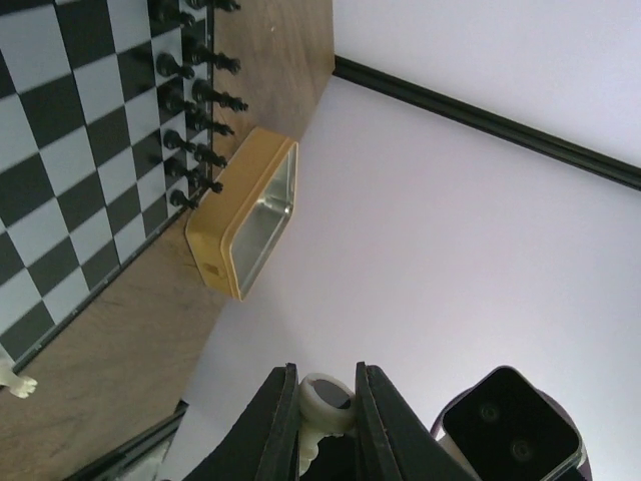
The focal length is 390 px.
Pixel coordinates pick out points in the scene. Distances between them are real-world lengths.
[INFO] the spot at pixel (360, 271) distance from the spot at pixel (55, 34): 62.1 cm
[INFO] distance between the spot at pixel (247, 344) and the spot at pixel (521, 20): 68.4 cm
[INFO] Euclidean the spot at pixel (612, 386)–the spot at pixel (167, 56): 84.9 cm
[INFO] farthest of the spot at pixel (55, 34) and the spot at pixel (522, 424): The spot at pixel (55, 34)
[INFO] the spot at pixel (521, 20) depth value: 54.7 cm
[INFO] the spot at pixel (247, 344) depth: 73.8 cm
